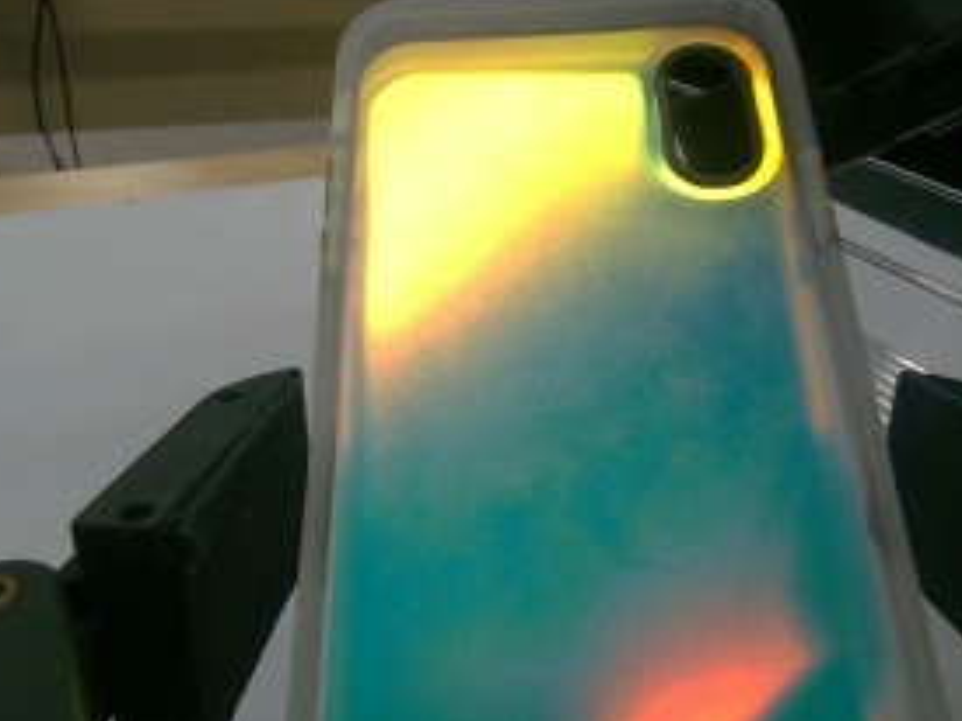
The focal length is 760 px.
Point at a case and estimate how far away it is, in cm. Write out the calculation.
Pixel: (599, 421)
Opposite edges: (316, 406), (872, 406)
Apparent span = 872 - 316 = 556 px
Actual span ≈ 6.5 cm
Depth = focal length * actual span / apparent span = 760 * 6.5 / 556 = 8.9 cm
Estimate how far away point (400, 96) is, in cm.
11.0
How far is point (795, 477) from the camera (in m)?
0.08
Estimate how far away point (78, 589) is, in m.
0.07
